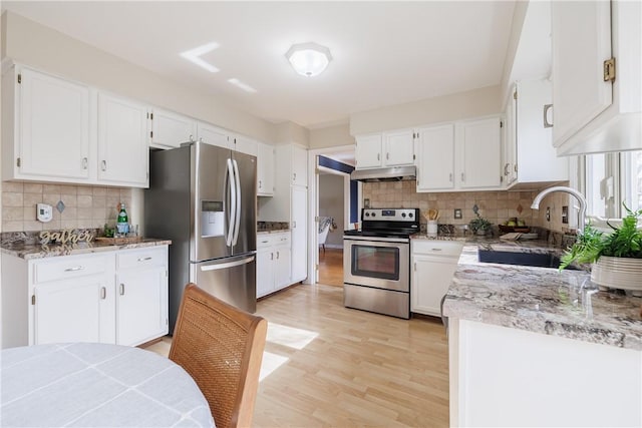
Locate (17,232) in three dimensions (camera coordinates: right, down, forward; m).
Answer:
(-2.17, 0.13, 2.12)

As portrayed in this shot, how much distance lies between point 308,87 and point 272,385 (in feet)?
8.46

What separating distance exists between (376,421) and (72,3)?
2954mm

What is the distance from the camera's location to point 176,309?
100 inches

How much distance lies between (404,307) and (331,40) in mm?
2465

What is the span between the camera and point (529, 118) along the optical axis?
2121 millimetres

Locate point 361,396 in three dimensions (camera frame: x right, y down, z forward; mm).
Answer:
(241, 1081, 1761)

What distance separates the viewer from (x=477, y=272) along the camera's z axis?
47.9 inches

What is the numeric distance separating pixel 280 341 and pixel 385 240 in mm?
1412

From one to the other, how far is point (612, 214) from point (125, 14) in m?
3.06

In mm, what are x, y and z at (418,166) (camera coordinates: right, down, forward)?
(1067, -515, 3244)

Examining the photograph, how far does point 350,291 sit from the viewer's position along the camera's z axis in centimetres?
329

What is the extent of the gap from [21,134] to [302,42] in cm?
195

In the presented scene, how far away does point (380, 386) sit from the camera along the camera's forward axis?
1860 millimetres

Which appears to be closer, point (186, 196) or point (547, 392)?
point (547, 392)

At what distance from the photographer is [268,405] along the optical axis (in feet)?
5.49

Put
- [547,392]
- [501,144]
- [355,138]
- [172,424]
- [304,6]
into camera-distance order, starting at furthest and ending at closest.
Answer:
[355,138]
[501,144]
[304,6]
[547,392]
[172,424]

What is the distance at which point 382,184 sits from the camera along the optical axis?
3840 millimetres

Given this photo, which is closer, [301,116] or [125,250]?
[125,250]

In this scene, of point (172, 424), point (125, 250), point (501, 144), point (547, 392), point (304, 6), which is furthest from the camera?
point (501, 144)

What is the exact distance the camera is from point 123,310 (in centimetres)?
220

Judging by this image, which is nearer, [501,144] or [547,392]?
[547,392]

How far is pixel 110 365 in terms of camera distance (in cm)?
75
